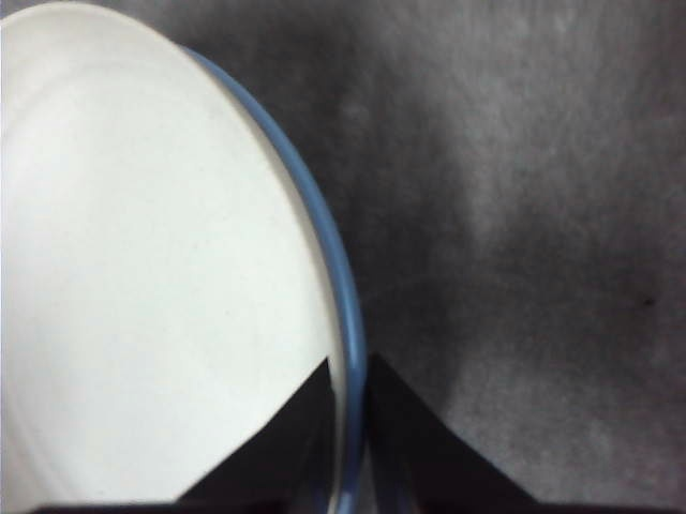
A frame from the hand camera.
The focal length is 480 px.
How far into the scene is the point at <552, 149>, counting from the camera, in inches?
5.5 inches
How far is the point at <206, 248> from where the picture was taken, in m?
0.157 meters
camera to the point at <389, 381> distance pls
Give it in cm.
10.4 centimeters
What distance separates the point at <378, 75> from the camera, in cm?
16.5 centimeters
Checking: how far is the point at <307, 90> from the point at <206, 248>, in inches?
2.7 inches
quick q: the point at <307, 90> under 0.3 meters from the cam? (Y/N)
Y
